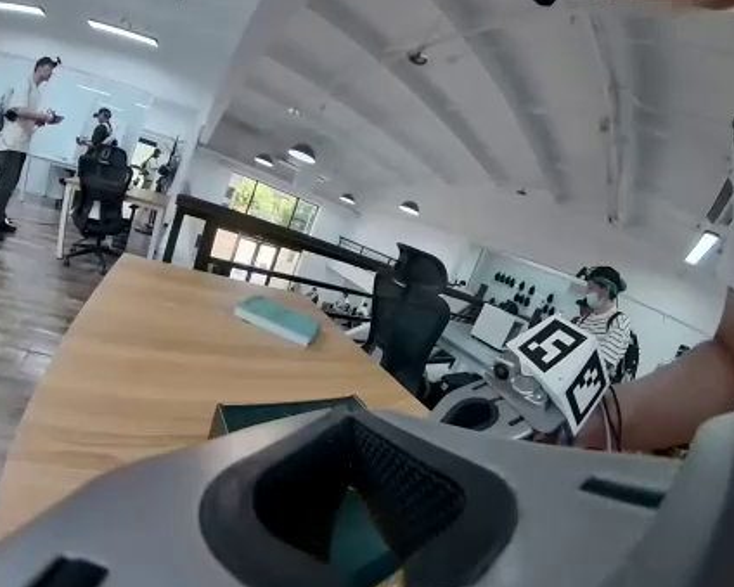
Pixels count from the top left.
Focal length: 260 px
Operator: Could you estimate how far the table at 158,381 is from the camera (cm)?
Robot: 35.2 centimeters
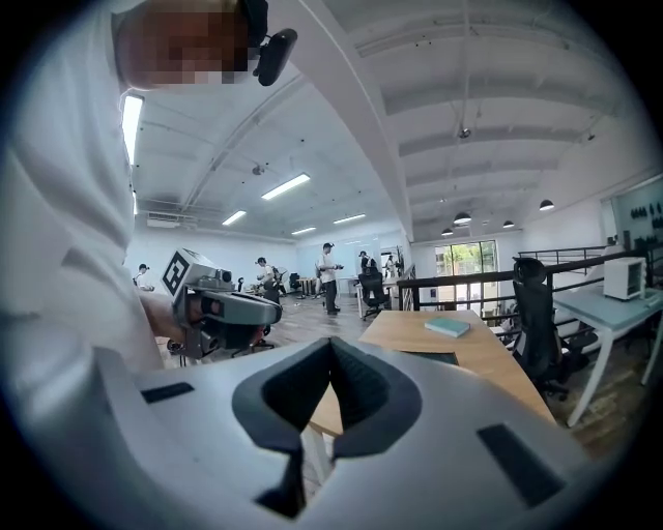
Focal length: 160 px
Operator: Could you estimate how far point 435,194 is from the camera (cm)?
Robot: 447.9 centimeters
